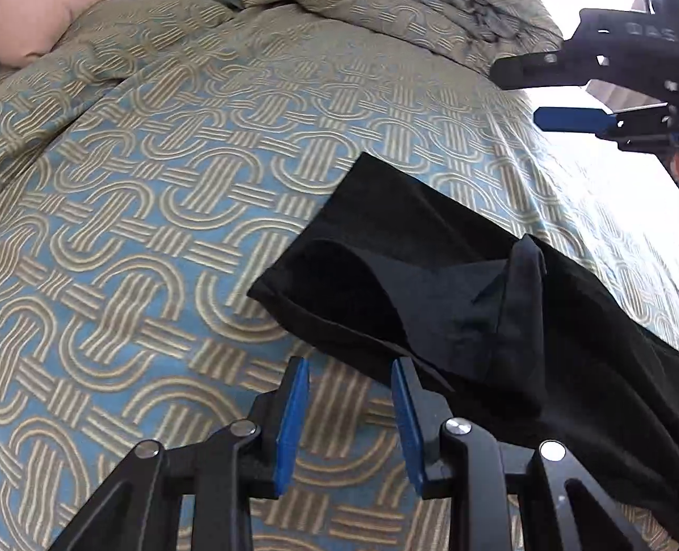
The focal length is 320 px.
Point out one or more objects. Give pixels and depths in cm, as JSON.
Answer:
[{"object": "patterned bedspread", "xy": [127, 217], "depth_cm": 18.9}, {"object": "black pants", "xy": [468, 290], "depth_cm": 19.5}]

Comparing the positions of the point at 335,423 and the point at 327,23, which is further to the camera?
the point at 327,23

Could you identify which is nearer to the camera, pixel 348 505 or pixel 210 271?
pixel 348 505

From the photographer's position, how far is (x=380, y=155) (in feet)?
0.900

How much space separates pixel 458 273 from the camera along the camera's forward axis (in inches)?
8.09

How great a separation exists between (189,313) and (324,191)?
0.131 m

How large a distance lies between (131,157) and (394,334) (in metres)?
0.252

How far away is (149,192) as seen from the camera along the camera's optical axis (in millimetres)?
205

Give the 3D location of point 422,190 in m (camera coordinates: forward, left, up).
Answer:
(0.247, -0.066, 0.068)

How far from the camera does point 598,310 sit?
191 millimetres

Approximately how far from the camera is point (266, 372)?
6.05 inches

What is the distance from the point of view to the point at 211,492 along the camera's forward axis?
5.2 cm

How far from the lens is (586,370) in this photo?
0.598 feet

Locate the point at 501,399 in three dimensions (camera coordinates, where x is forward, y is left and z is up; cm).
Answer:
(15.3, -9.0, -6.8)

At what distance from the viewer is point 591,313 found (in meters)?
0.193

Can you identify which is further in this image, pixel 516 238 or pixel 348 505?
pixel 516 238

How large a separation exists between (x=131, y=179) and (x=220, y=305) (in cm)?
14.0

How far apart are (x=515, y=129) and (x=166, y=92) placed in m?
0.468
